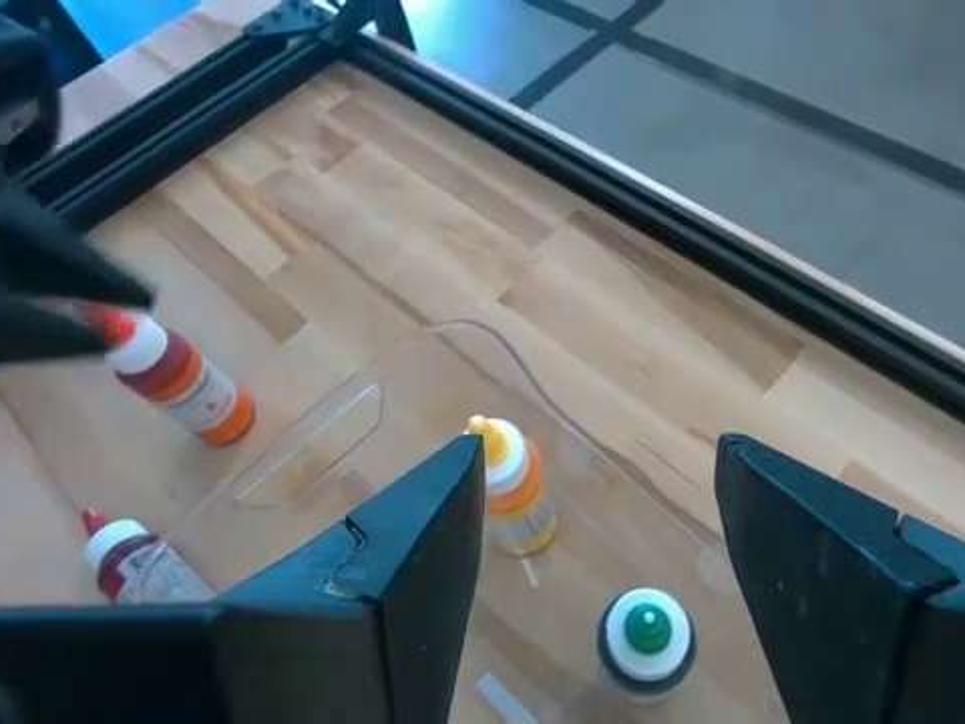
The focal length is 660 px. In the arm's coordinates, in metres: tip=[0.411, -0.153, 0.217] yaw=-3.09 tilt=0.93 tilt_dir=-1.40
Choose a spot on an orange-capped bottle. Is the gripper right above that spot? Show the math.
Orange-capped bottle: pixel (159, 365)
Where the gripper would land: (645, 617)
Error right in the image ≈ -0.223 m
Error up in the image ≈ 0.123 m
Image right, in the arm's axes = (cos(yaw), sin(yaw)) = (cos(-3.09), sin(-3.09)) = (-0.999, -0.052)
Image up, in the arm's axes = (-sin(yaw), cos(yaw)) = (0.052, -0.999)
Move = error right · image right + error up · image up = -0.223 · (-0.999, -0.052) + 0.123 · (0.052, -0.999) = (0.229, -0.111) m
Goal = tip + move = (0.411, -0.153) + (0.229, -0.111) = (0.640, -0.264) m
Distance to move = √(0.229² + (-0.111)²) = 0.254 m
Lined up (within 0.02 m)? 0.254 ≥ 0.02, so no
